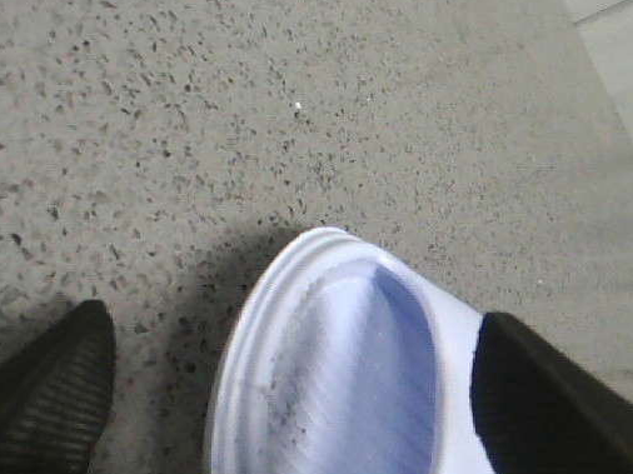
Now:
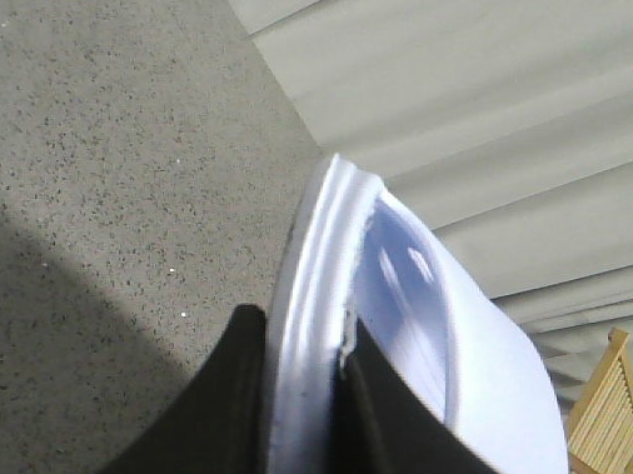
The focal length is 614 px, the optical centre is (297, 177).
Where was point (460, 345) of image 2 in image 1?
moved
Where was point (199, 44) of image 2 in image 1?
[541, 29]
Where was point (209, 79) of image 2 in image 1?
[551, 68]
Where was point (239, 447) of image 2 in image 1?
on the gripper
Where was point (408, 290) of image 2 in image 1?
moved
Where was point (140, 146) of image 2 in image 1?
[506, 139]
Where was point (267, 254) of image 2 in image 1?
[611, 273]
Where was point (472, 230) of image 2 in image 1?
out of view
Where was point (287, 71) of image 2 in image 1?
[615, 64]
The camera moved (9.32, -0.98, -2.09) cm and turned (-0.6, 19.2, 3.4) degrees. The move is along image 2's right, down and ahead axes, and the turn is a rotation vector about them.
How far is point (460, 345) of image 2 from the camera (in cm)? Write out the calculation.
In image 1: it moved, so can't triangulate
Depth by eye: about 13.7 cm
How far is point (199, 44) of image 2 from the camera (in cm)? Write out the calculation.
In image 1: (541, 29)
Lens distortion: small
With the camera's turn undone = (541, 29) rotated by (0.6, -19.2, -3.4) degrees = (315, 25)
Shift in x = 315 - 199 = 116 px
Pixels from centre = 315 - 297 = 18 px
Depth = (focal length * move right - pixels from centre * move ahead) / shift = (614 * 9.32 - 18 * (-2.09)) / 116 = (5722.48 - (-37.62)) / 116 = 5760.1 / 116 = 49.7 cm
